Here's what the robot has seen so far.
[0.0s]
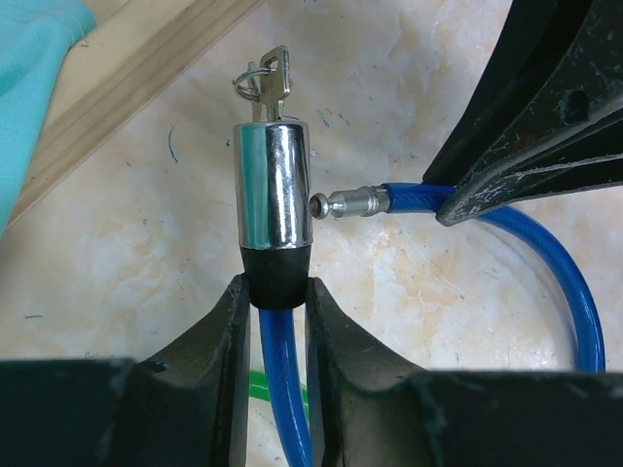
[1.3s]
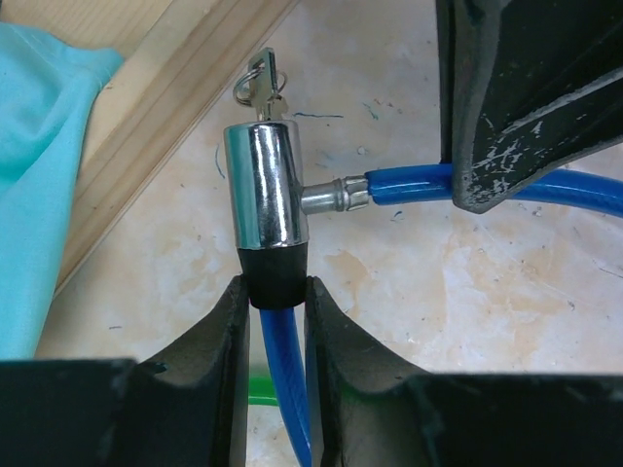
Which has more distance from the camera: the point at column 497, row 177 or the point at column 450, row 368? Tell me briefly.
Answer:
The point at column 450, row 368, by depth.
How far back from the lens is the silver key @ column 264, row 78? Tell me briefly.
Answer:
Approximately 13.7 centimetres.
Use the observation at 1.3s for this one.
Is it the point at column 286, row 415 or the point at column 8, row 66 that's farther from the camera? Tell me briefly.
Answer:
Probably the point at column 8, row 66.
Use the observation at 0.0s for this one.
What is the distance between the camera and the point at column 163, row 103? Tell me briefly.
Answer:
Roughly 20.3 centimetres from the viewpoint.
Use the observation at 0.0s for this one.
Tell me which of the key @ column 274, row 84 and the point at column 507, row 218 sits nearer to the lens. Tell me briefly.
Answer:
The key @ column 274, row 84, I think.
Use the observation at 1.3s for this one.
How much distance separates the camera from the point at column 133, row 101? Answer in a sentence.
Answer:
The depth is 16.5 centimetres.
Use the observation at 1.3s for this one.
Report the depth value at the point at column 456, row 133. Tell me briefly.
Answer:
11.1 centimetres or so.
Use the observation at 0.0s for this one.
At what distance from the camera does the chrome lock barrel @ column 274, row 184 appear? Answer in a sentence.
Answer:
It's about 12.8 centimetres away.
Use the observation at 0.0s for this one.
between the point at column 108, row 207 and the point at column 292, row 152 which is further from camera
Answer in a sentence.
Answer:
The point at column 108, row 207 is further away.
